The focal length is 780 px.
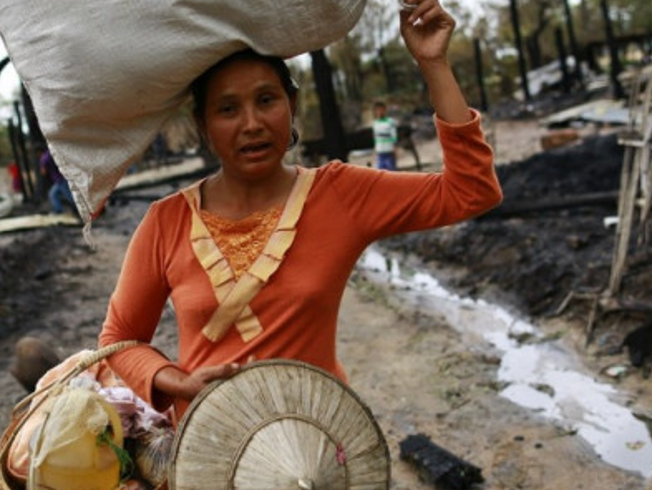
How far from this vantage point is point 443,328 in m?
6.34

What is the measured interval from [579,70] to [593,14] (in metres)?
24.1

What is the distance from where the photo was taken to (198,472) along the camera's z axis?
1332mm

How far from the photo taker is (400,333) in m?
6.34

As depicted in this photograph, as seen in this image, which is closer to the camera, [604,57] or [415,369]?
[415,369]

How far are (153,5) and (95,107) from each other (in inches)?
9.6

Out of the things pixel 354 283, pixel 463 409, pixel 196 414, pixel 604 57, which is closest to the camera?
pixel 196 414

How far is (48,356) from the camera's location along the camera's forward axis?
4.08 m

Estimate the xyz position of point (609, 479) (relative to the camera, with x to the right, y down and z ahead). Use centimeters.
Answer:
(130, 107, 379)

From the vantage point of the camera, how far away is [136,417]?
5.16 feet

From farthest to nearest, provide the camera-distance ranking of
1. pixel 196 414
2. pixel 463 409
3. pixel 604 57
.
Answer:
pixel 604 57, pixel 463 409, pixel 196 414

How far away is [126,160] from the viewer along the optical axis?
165cm

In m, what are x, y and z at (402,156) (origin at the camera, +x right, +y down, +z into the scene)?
(1.68, -1.98, 17.54)

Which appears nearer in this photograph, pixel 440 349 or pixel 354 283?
pixel 440 349

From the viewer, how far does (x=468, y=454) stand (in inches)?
164

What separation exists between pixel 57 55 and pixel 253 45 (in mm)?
387

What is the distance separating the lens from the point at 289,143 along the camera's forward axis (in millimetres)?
1673

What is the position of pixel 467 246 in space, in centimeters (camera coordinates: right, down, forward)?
(148, 1, 842)

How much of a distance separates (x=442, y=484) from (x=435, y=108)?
2577 mm

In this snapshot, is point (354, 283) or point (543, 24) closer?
point (354, 283)

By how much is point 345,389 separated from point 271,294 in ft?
0.85

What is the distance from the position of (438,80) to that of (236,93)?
0.41 m

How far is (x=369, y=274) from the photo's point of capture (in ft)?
27.9
